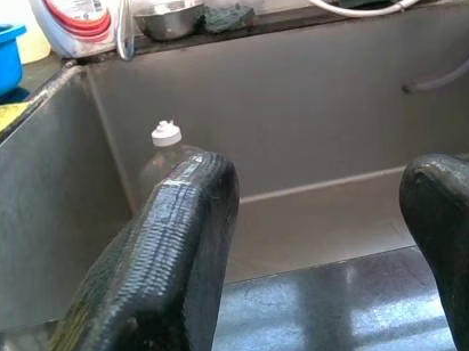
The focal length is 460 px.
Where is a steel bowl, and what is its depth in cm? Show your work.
Pixel: (174, 19)
Edges: (139, 27), (202, 15)
Span in the image = √((202 − 139)² + (27 − 15)²) = 64 px
Real span ≈ 7.0 cm
Distance = focal length × real span / span in the image = 460 × 7.0 / 64 = 50.3 cm
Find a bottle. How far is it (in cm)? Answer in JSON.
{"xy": [167, 137], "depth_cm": 45.3}
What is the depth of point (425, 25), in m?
0.548
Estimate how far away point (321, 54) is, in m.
0.544
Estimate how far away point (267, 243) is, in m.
0.539
